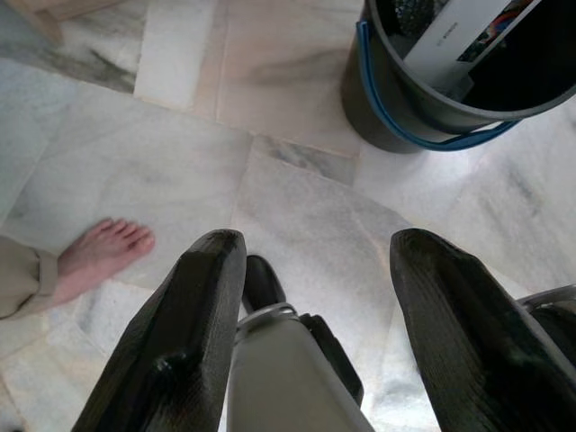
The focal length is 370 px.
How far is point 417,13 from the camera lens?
53.6cm

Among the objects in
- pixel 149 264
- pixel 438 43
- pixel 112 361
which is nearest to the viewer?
pixel 112 361

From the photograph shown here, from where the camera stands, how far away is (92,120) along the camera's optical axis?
0.643 m

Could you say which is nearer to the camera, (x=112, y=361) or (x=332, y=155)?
(x=112, y=361)

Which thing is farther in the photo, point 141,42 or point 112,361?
point 141,42

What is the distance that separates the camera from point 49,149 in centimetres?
63.4

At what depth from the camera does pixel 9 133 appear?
0.632 meters

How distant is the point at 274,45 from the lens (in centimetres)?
67.3

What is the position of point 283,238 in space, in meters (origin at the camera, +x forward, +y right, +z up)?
(0.643, -0.014, -0.036)

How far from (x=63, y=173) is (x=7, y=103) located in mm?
159

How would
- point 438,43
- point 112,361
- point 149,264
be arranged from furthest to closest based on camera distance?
point 149,264 → point 438,43 → point 112,361

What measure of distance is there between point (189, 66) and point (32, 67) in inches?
10.89

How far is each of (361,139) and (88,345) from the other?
0.597 meters

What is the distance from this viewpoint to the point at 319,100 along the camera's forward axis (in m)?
0.669

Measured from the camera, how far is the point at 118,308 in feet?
2.029

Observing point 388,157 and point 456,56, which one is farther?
point 388,157

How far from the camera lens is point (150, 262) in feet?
2.060

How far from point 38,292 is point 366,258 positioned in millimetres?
506

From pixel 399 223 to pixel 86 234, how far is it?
0.549m

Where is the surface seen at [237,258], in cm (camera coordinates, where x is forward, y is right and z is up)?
(9.0, -1.3, -1.0)

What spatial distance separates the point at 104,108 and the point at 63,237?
0.784 ft

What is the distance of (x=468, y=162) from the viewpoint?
68.2cm

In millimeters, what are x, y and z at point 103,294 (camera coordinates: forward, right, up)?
(619, -322, -132)
